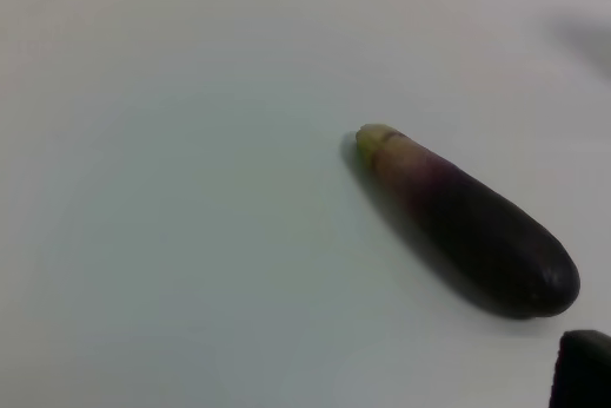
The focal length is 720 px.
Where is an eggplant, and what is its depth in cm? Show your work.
Pixel: (470, 224)
Edge pixels: (375, 124), (562, 311)
Span in pixels = sqrt((562 - 375)**2 + (311 - 124)**2) = 264 px
Real span ~ 15.2 cm
Distance = focal length * real span / span in pixels = 720 * 15.2 / 264 = 41.5 cm
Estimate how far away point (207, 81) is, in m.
0.483
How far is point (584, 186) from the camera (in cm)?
44.7
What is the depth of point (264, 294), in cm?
39.8
